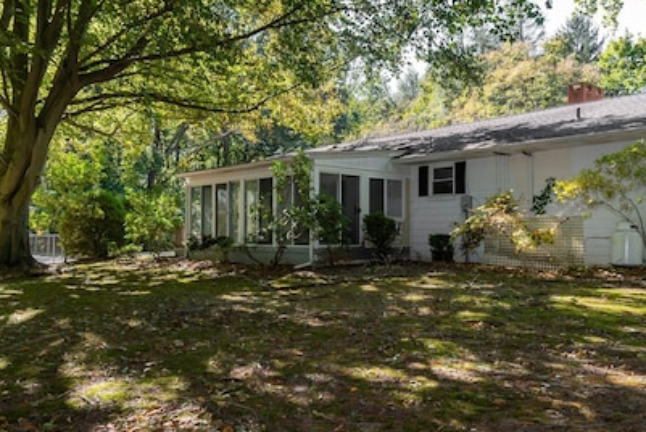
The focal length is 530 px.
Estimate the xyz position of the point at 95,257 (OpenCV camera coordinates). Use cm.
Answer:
(-802, 143, 1949)

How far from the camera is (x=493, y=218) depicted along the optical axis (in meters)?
12.3

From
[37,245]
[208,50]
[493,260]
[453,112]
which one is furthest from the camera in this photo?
[453,112]

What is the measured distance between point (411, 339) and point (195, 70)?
11.7 metres

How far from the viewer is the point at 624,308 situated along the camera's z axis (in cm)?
712

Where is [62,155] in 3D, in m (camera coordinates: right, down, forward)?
(-9.47, -2.23, 19.93)

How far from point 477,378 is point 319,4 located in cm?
965

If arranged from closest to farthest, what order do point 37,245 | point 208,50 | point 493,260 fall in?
point 208,50, point 493,260, point 37,245

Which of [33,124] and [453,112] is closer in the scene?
[33,124]

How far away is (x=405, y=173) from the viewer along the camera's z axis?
645 inches

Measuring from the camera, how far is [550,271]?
11.9 metres

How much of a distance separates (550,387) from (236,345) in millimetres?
3186

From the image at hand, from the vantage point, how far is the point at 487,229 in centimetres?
1299

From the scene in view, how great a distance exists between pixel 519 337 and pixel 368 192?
32.9 feet

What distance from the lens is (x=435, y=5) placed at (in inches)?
468

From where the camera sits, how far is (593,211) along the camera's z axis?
12473mm

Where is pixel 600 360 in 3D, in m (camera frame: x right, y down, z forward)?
(2.48, 1.29, 4.66)

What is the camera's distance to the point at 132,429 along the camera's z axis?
3.59 m

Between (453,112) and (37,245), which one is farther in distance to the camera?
(453,112)

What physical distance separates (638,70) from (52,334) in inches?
665

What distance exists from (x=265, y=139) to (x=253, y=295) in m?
25.7

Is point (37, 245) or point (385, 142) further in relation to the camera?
point (37, 245)

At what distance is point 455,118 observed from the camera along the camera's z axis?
34368 mm
